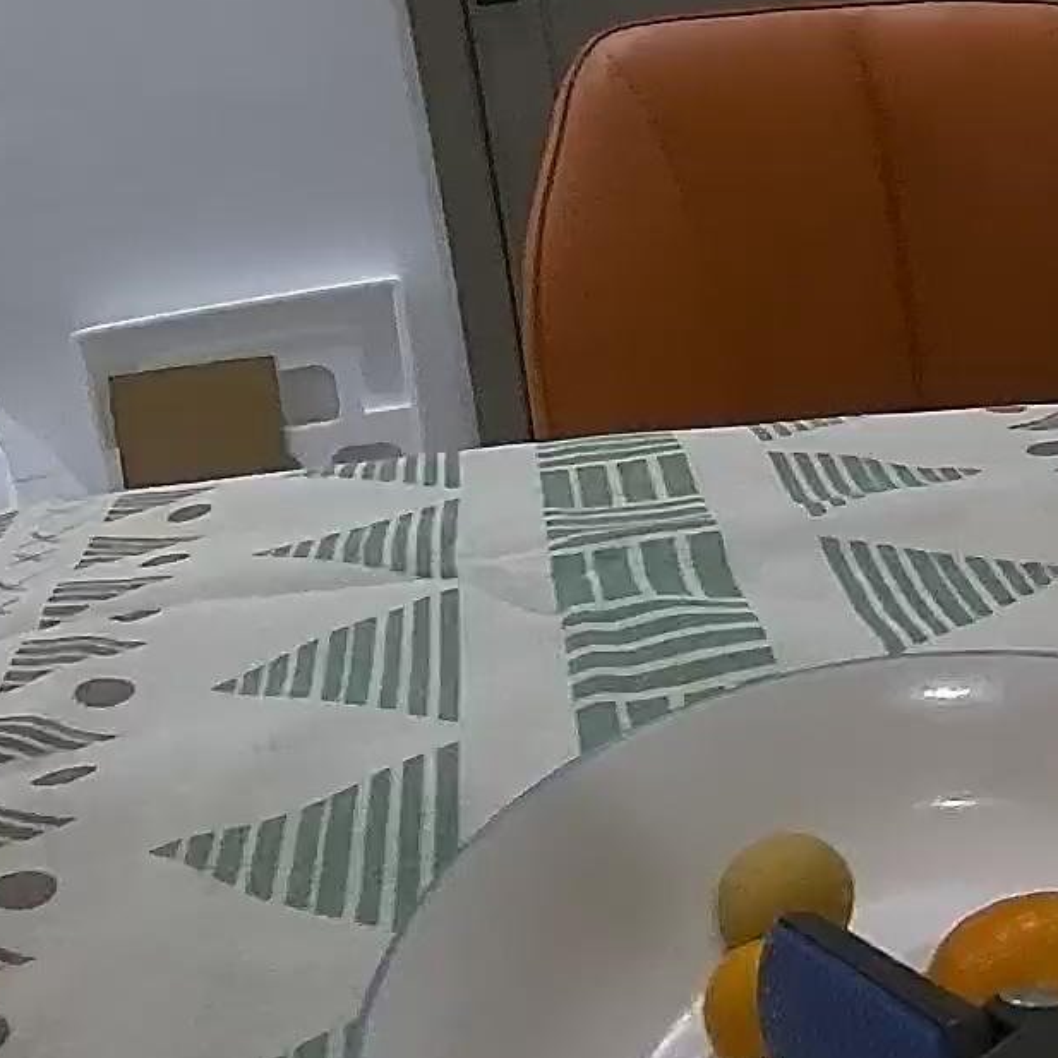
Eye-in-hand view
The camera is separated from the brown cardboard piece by 175.5 centimeters.
